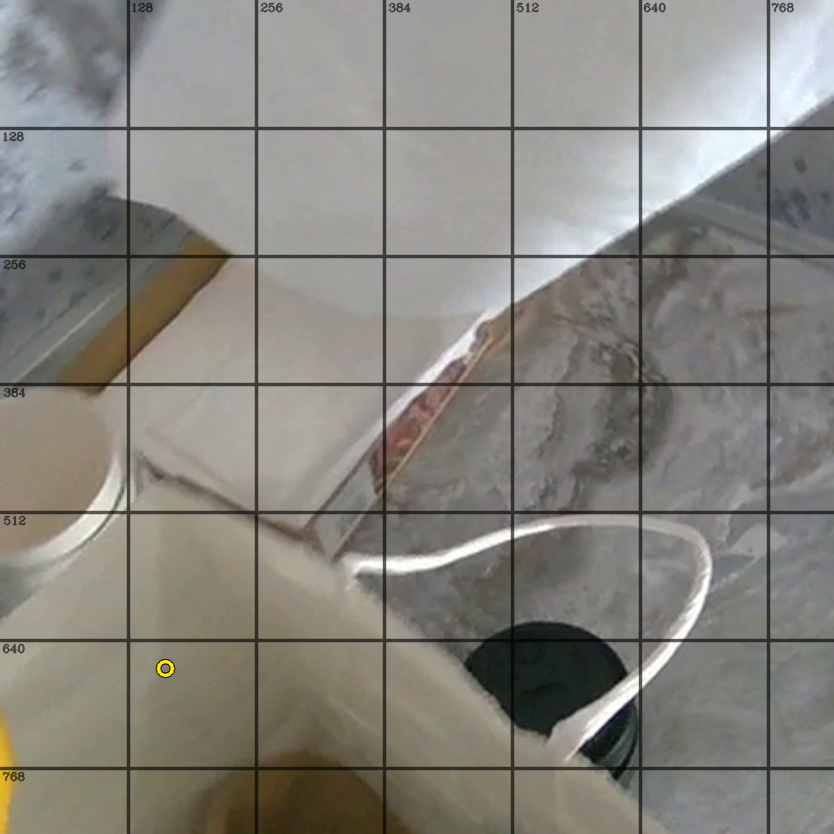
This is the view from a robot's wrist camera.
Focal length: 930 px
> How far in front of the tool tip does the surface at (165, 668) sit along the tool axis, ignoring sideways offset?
18.6 cm
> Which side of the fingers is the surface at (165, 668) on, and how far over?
left by 10.7 cm
